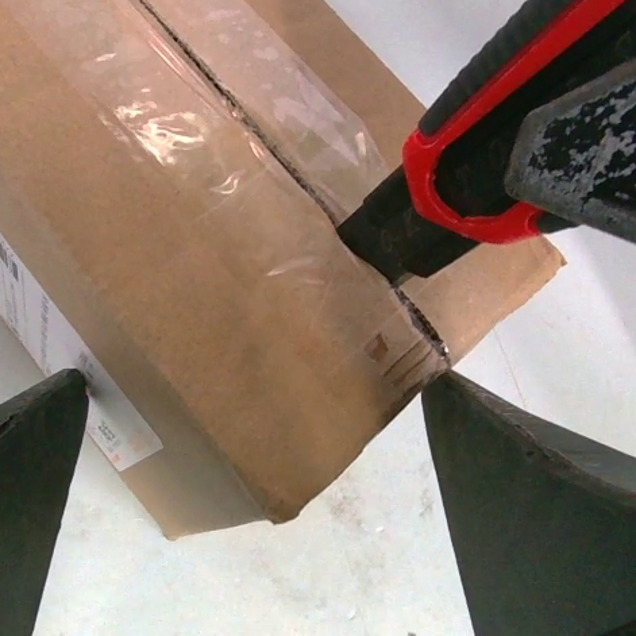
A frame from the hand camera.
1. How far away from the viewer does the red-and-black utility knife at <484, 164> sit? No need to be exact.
4 in
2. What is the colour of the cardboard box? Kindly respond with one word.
Brown
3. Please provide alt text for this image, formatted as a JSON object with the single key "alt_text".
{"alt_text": "A tool with a black and red handle positioned at the taped seam of a cardboard box, with dark gripper fingers visible at the edges."}
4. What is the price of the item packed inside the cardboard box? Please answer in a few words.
The photo cannot show that.
